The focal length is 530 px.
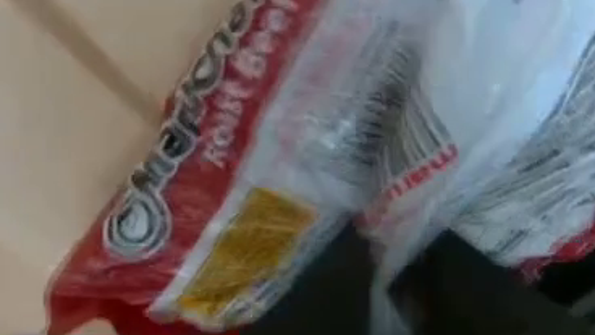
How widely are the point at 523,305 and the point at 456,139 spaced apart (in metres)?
0.03

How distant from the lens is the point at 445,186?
83 millimetres

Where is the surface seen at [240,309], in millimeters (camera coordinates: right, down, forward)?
(-12, 31, 116)

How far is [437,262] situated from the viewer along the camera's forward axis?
80 mm

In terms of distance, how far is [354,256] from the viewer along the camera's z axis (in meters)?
0.08

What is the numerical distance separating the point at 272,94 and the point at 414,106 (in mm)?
26

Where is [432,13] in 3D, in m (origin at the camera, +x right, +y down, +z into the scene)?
(0.022, -0.025, 0.082)

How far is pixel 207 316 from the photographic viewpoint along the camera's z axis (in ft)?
0.38

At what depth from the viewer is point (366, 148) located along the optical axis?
0.09 m

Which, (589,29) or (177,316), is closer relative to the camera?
(589,29)

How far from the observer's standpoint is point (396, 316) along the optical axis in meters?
0.09

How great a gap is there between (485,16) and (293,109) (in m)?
0.04

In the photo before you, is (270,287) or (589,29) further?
(270,287)

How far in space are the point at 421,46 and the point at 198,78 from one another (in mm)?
41

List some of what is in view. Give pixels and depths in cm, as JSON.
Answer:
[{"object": "red-and-white packet", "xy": [461, 78], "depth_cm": 8.1}]

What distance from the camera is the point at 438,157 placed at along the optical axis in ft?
0.27

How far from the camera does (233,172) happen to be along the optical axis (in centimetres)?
10.0
